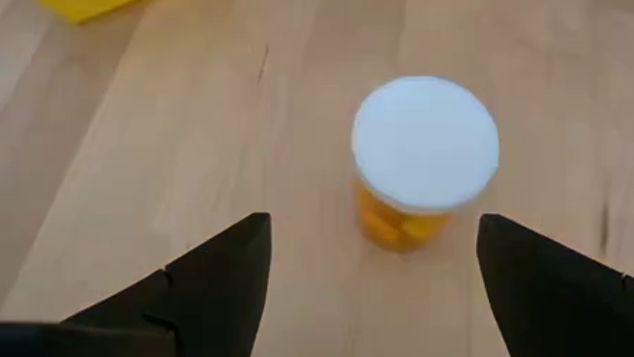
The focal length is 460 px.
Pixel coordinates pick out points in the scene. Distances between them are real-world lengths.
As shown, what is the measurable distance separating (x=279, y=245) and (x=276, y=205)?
0.02m

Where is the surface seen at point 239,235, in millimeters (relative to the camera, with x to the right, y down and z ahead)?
(-15, 11, 92)

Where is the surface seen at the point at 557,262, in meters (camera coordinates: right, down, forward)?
(0.040, 0.014, 0.077)

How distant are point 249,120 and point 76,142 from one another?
0.08m

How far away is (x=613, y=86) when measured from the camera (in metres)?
0.23

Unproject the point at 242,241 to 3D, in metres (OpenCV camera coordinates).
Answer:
(-0.014, 0.012, 0.089)

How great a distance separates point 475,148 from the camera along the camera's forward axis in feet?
0.46

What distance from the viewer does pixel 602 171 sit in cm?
20.7

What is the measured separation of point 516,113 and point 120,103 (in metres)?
0.20

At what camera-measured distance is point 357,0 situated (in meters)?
0.25

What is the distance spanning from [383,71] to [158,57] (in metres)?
0.12

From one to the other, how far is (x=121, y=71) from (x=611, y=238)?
0.24m

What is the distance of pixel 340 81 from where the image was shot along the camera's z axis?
0.753 feet

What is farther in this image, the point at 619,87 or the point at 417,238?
the point at 619,87

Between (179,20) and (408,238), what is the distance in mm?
168

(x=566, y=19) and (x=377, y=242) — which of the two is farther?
(x=566, y=19)

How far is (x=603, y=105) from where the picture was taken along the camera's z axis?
8.68 inches

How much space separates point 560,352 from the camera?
0.07m

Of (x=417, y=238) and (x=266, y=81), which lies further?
(x=266, y=81)

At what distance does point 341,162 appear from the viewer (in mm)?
212

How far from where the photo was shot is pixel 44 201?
0.685 feet

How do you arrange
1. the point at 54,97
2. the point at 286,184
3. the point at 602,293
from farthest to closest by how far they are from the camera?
the point at 54,97 → the point at 286,184 → the point at 602,293

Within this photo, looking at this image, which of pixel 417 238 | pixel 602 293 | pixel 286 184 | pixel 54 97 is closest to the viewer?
pixel 602 293
